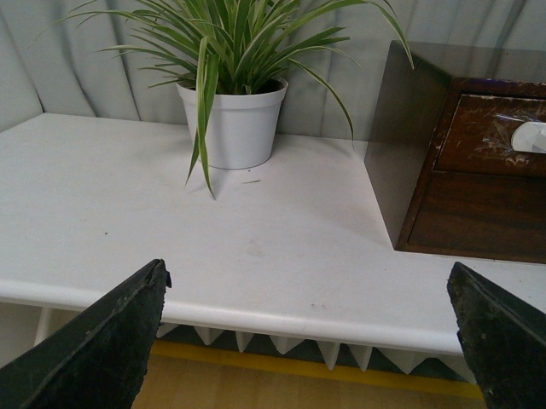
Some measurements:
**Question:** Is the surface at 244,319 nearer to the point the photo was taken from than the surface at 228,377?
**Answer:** yes

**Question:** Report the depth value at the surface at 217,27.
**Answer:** ~43.8 cm

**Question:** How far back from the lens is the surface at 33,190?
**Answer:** ~48.5 cm

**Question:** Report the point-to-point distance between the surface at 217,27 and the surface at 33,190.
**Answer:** ~34.7 cm

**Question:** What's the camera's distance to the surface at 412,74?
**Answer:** ~40.3 cm

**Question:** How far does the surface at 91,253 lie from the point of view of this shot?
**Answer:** ~38.4 cm

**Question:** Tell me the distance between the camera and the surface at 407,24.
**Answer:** ~55.2 cm

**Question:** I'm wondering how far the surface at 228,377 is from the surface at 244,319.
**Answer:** ~71.1 cm

